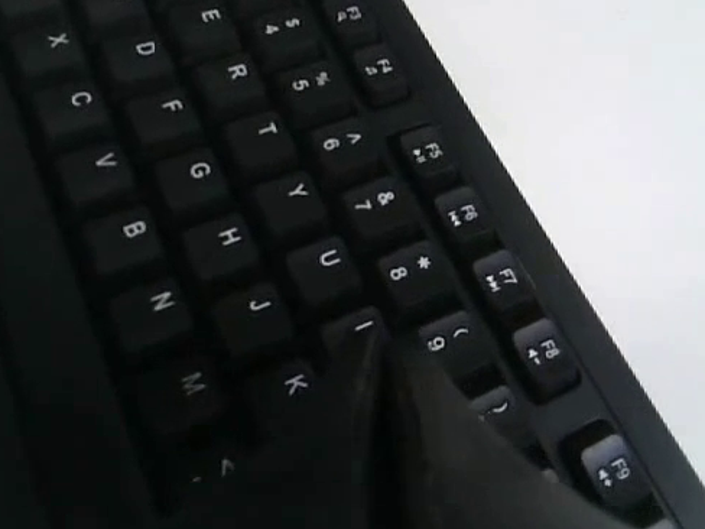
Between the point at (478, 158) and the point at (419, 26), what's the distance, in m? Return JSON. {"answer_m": 0.060}
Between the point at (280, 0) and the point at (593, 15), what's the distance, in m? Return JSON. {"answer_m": 0.109}
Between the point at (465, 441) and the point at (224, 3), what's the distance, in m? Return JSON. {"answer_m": 0.152}
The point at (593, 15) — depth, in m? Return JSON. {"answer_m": 0.234}
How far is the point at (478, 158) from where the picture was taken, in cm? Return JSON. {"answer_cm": 18.5}
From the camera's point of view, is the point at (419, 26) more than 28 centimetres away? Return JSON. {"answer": false}
